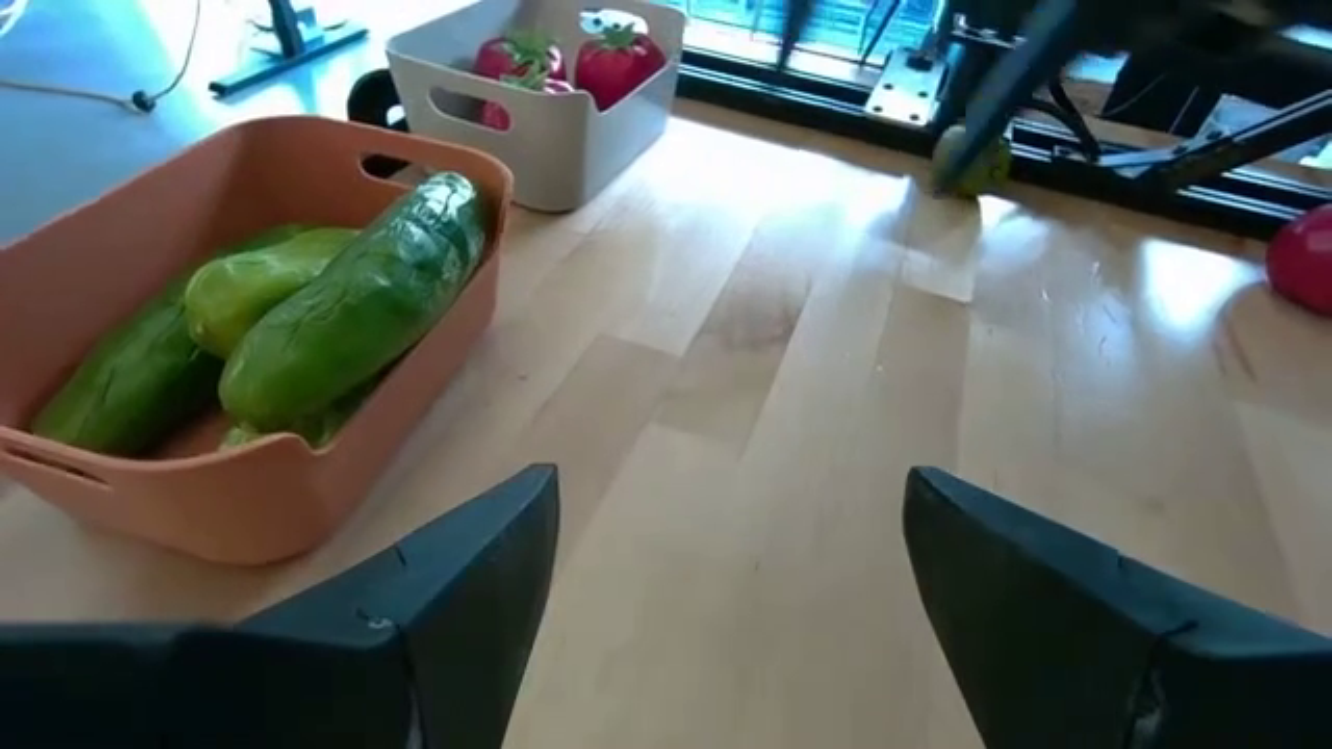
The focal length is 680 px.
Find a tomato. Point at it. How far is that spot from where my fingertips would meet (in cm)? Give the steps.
Where the fingertips would meet: at (734, 500), depth ≈ 11.0 cm
Tomato: at (621, 59), depth ≈ 48.7 cm
Forward = object depth − fingertip depth = 48.7 − 11.0 = 37.7 cm
Right of the fingertips ≈ -4.7 cm
Down from the fingertips ≈ -25.4 cm
Straight-line distance = √(forward² + right² + down²) = √(37.7² + (-4.7)² + (-25.4)²) = 45.7 cm
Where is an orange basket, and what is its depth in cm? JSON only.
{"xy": [246, 506], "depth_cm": 21.3}
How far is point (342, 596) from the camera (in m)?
0.06
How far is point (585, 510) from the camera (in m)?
0.28
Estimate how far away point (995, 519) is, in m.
0.08
